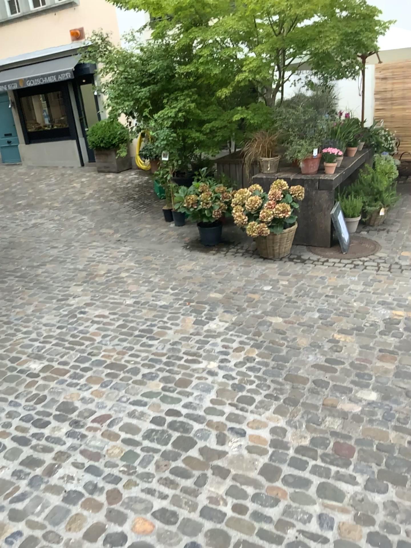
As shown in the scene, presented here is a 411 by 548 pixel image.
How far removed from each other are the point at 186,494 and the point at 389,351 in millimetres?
1611

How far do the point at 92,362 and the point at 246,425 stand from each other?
1.18 metres

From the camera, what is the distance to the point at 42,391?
8.91ft

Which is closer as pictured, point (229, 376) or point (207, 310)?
point (229, 376)

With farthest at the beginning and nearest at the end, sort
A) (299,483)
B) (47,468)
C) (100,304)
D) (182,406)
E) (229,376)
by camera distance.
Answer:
(100,304) → (229,376) → (182,406) → (47,468) → (299,483)

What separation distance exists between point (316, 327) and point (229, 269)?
147 centimetres

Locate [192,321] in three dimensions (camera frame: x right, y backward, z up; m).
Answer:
(-0.09, -3.44, -0.40)

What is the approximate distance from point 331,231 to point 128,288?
226 centimetres

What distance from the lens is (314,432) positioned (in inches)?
87.3

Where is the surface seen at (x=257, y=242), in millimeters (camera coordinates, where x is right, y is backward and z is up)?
(549, -4793, 274)

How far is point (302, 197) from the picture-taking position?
16.0 feet

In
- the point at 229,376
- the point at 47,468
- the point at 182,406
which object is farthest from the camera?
the point at 229,376

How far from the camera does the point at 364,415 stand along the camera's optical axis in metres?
2.31

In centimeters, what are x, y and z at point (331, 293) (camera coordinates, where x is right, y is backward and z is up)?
(105, -378, -21)

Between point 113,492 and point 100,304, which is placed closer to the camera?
point 113,492

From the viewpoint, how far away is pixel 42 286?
4.41m

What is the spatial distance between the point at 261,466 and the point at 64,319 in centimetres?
218

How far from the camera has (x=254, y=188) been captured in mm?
4727

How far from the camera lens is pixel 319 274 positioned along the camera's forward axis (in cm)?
424

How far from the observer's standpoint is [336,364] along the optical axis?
2766 millimetres

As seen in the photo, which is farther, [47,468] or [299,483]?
[47,468]

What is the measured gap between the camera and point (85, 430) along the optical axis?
92.4 inches

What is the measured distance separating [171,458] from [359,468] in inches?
33.0
